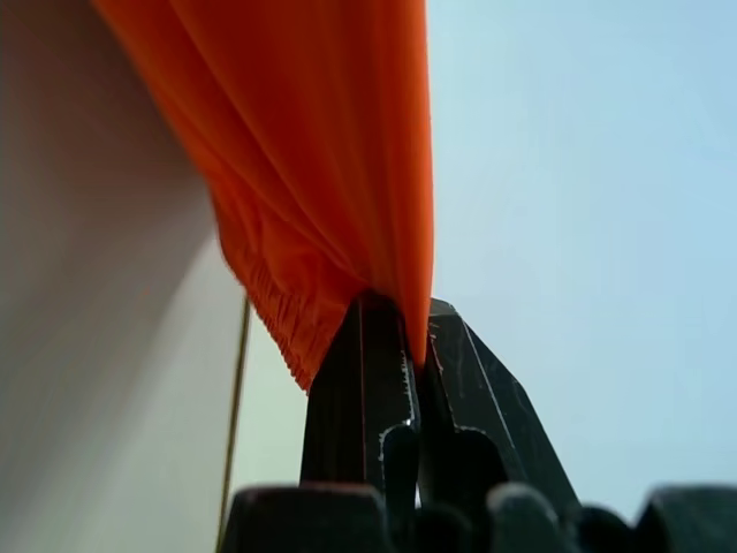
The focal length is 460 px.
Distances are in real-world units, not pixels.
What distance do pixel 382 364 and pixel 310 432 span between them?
1.3cm

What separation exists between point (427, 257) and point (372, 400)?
0.078ft

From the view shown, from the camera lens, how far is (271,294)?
12.0cm

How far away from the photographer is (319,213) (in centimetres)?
8.3

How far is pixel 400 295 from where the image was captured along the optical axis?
7.2 cm

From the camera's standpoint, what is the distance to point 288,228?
9.9 cm

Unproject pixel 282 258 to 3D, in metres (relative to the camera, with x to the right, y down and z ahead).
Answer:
(-0.018, -0.004, 0.105)

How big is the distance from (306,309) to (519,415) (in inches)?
2.26

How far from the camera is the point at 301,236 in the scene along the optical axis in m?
0.10

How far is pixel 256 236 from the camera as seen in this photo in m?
0.11

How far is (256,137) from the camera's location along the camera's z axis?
80 millimetres

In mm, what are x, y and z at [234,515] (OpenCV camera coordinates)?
(-14, 26, 49)

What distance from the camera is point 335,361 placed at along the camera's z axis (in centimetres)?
6.6

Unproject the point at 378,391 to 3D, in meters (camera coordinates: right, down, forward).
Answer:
(0.002, 0.015, 0.061)

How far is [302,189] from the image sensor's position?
0.08m

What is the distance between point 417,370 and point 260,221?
58 millimetres

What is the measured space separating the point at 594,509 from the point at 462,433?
0.70 inches

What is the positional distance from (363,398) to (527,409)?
0.02 metres
